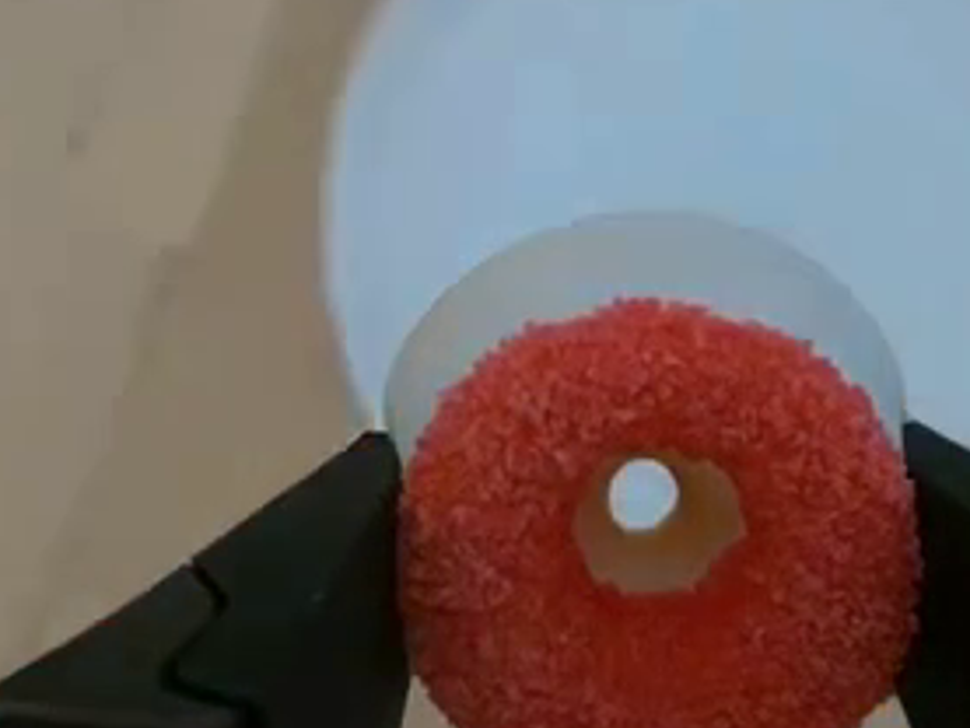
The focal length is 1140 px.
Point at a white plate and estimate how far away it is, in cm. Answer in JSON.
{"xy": [775, 19], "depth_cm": 27.5}
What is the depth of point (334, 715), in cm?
7.4
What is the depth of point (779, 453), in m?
0.09
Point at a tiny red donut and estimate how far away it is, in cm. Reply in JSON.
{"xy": [667, 701], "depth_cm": 8.7}
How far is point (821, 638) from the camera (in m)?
0.09
